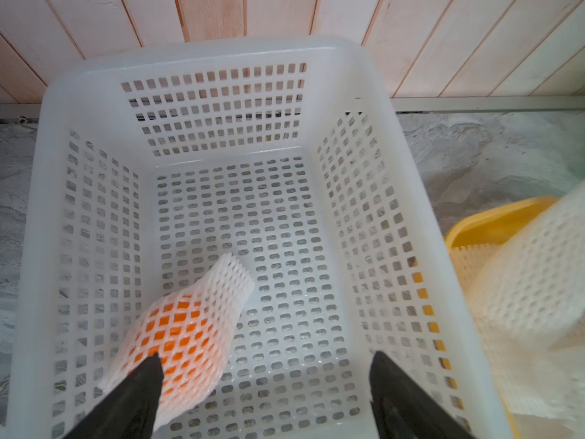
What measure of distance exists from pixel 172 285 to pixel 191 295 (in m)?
0.075

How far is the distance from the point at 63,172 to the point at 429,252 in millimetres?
262

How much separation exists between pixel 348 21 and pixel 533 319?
0.298m

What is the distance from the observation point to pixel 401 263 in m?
0.185

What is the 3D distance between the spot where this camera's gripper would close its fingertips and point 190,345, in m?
0.095

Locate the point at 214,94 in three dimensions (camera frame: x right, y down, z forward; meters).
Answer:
(-0.074, -0.108, 0.224)

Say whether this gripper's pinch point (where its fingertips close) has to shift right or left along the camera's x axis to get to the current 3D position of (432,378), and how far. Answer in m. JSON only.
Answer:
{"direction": "right", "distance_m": 0.106}

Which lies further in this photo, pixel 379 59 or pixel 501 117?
pixel 501 117

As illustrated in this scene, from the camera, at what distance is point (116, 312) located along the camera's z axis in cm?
18.7

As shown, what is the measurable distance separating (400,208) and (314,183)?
0.121 meters

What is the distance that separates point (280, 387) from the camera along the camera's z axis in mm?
224

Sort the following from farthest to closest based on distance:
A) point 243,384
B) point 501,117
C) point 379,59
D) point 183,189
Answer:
point 501,117
point 379,59
point 183,189
point 243,384

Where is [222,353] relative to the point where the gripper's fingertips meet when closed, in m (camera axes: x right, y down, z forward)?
(-0.043, 0.042, 0.084)

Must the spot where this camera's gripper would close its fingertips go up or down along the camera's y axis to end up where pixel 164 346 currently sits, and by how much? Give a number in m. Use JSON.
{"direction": "down", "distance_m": 0.027}

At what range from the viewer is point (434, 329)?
0.170 m

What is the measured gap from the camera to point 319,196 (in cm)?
28.2

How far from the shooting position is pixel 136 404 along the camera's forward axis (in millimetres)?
70

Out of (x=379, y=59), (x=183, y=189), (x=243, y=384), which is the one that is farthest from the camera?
(x=379, y=59)

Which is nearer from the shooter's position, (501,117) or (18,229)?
(18,229)

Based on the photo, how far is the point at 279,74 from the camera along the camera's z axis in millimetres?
220

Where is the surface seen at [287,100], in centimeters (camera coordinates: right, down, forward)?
(-0.6, -11.1, 24.9)

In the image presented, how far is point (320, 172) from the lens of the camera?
11.02 inches

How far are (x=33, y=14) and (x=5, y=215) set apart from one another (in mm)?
190

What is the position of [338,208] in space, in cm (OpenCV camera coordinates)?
(4.4, -1.0, 25.2)

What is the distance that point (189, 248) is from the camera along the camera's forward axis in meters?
0.244

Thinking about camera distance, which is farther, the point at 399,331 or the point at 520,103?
the point at 520,103

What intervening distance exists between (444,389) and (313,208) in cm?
17.6
